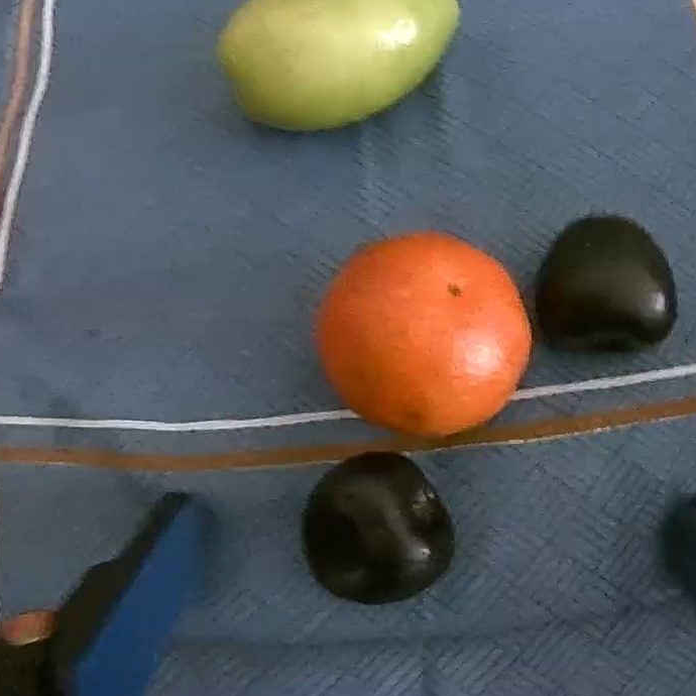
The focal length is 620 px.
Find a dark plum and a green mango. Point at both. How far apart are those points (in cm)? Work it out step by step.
Dark plum: at (375, 526), depth ≈ 9.6 cm
Green mango: at (337, 42), depth ≈ 11.4 cm
Offset across the image ≈ 9.0 cm
Depth offset = 11.4 - 9.6 = 1.8 cm
Distance = √(offset across the image² + depth offset²) = √(9.0² + 1.8²) = 9.2 cm
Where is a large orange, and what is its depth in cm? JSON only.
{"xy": [425, 332], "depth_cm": 9.7}
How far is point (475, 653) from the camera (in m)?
0.105
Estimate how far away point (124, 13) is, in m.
0.152
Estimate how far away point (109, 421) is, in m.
0.119
